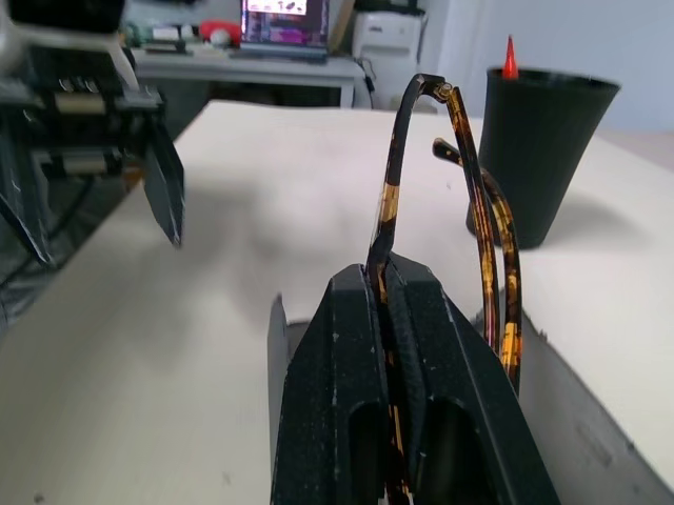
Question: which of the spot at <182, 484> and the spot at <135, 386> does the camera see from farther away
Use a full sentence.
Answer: Of the spot at <182, 484> and the spot at <135, 386>, the more distant from the viewpoint is the spot at <135, 386>.

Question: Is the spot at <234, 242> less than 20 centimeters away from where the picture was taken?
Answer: No

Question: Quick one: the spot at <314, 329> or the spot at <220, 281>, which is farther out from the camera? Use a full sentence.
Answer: Of the spot at <220, 281> and the spot at <314, 329>, the one farther from the camera is the spot at <220, 281>.

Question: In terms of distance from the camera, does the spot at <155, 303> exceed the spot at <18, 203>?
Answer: Yes

